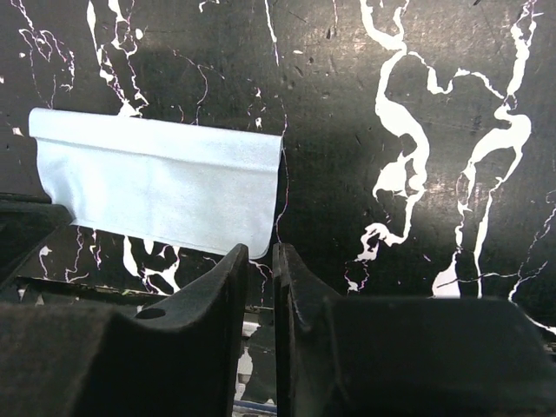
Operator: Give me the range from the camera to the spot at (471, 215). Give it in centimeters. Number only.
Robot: 15.7
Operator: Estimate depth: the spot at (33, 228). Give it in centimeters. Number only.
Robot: 18.0
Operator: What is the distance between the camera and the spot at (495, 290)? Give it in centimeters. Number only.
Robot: 16.5
